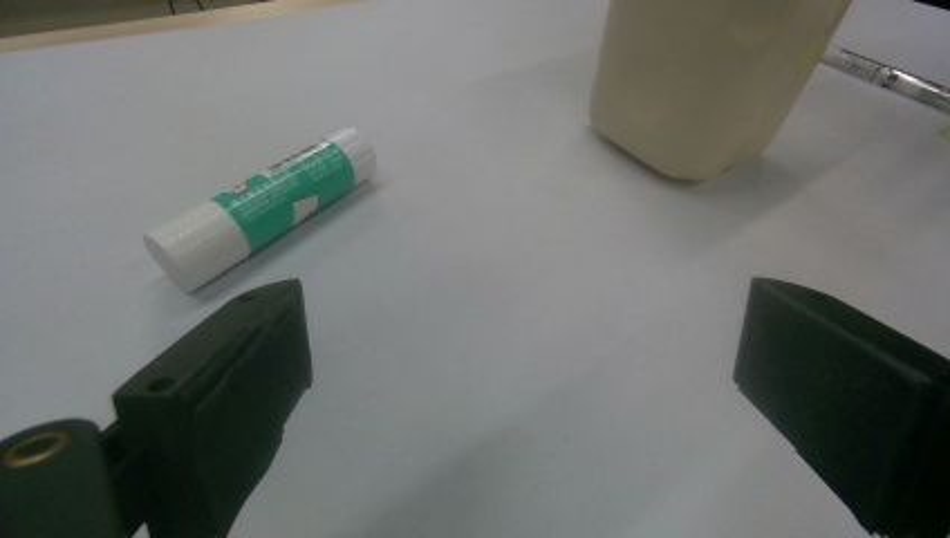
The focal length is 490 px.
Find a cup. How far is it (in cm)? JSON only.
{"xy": [706, 77], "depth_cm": 20.1}
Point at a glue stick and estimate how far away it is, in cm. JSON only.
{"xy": [265, 202], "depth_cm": 18.9}
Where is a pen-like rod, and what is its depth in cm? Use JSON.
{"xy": [883, 75], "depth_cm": 32.9}
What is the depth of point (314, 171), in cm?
20.3
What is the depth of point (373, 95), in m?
0.294
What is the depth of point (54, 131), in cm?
25.3
